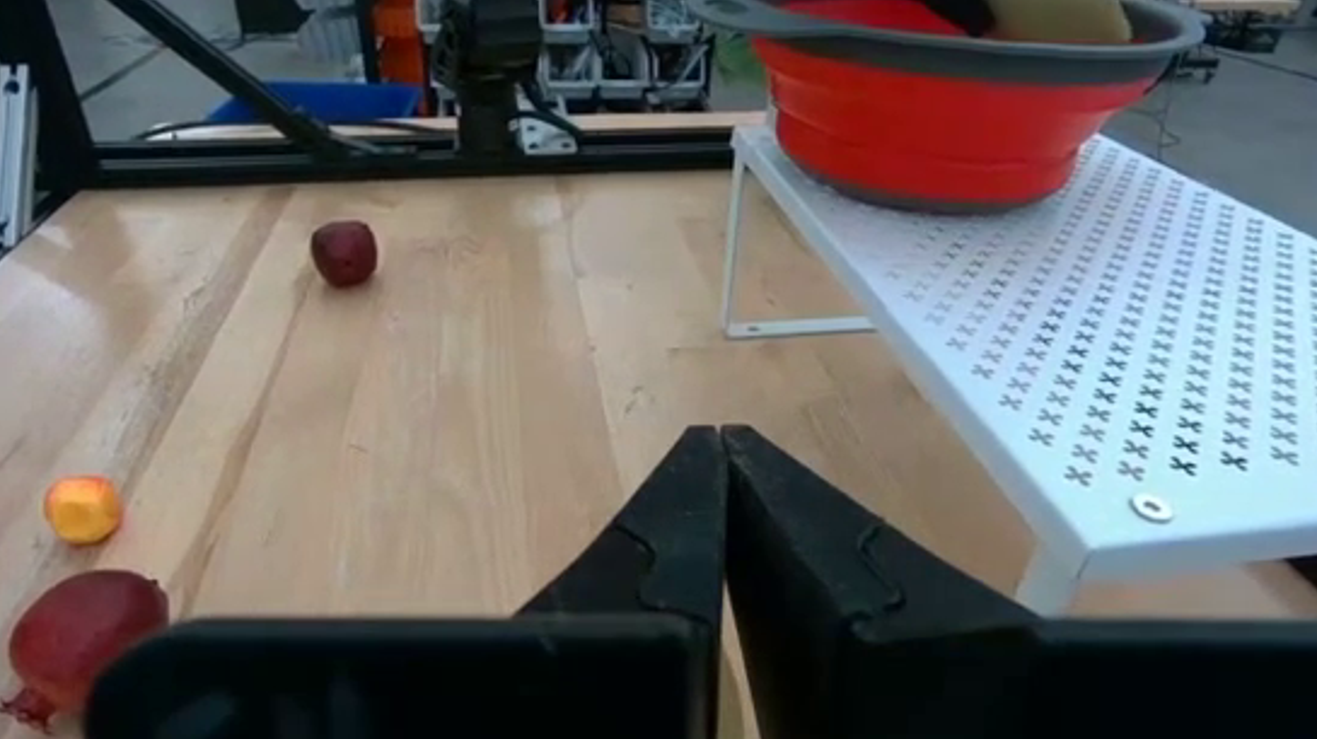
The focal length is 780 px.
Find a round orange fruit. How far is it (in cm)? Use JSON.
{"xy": [85, 515], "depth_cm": 33.8}
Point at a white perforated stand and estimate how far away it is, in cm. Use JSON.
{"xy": [1153, 346], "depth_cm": 25.9}
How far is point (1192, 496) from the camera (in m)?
0.196
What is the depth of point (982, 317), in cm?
27.1
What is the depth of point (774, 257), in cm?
61.2
